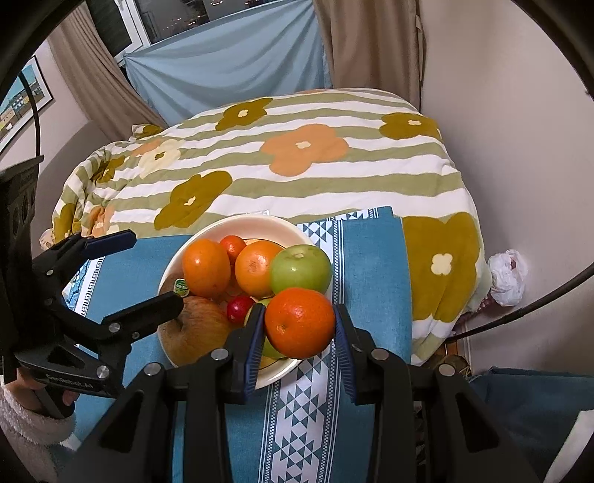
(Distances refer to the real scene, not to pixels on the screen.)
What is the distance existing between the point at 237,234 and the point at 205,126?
96.9 cm

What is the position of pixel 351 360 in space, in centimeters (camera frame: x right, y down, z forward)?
(2.0, 4.0, 7.7)

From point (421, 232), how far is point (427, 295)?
13.9 cm

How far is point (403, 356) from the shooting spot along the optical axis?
0.183m

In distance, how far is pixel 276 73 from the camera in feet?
3.461

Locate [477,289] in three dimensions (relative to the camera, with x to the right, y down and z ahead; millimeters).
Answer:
(457, 88, 440)

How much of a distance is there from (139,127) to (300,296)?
6.145 ft

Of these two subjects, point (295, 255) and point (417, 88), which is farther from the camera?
point (417, 88)

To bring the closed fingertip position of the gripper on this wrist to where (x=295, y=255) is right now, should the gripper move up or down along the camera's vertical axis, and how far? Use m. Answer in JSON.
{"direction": "up", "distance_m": 0.036}

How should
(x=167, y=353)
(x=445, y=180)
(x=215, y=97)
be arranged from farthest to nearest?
1. (x=215, y=97)
2. (x=445, y=180)
3. (x=167, y=353)

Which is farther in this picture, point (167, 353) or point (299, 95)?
point (299, 95)

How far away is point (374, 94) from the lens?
827 mm

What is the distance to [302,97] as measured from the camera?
2.794 ft

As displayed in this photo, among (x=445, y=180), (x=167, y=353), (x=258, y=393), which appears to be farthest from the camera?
(x=445, y=180)

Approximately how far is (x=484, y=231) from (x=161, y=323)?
903 millimetres

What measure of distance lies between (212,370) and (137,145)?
1.492 metres

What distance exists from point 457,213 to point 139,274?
2.134ft

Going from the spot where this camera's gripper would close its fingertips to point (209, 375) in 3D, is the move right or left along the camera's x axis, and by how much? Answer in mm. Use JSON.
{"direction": "left", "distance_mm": 31}

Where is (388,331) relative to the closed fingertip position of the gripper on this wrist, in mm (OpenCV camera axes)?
(87, 38, 71)

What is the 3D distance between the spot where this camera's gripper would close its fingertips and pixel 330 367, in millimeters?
105

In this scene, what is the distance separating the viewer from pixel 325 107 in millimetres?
783

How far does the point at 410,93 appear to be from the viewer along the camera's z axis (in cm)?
88.2

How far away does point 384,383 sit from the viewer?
6.1cm

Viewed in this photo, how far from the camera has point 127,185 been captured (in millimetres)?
849

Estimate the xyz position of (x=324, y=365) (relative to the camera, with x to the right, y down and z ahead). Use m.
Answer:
(0.026, 0.107, 0.201)

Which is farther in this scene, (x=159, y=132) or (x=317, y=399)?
(x=159, y=132)

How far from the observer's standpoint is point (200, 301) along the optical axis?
19.3cm
